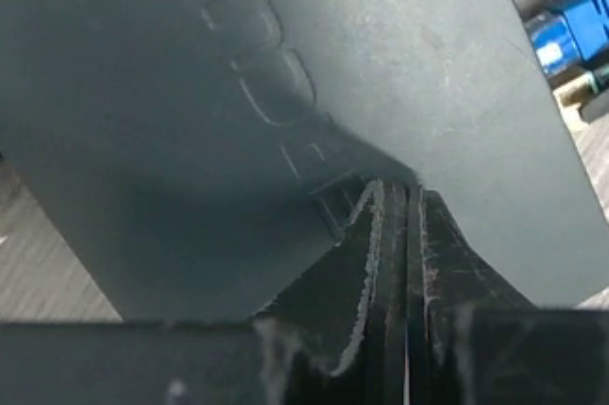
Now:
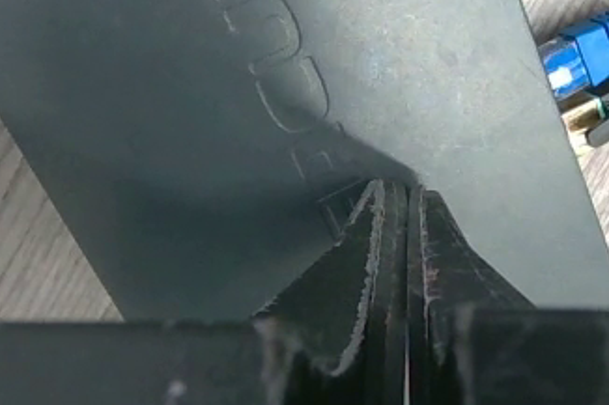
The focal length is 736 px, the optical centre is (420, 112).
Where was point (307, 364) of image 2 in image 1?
on the gripper
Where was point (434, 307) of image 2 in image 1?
on the gripper
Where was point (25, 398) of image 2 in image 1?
on the gripper
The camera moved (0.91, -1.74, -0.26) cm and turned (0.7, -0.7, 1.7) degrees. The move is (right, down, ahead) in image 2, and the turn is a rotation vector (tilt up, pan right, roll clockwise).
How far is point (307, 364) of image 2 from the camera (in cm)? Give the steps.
In image 1: it moves with the camera, so can't triangulate
Estimated depth ≈ 3.9 cm
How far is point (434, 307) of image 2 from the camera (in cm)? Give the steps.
In image 1: it moves with the camera, so can't triangulate
Estimated depth ≈ 8.3 cm
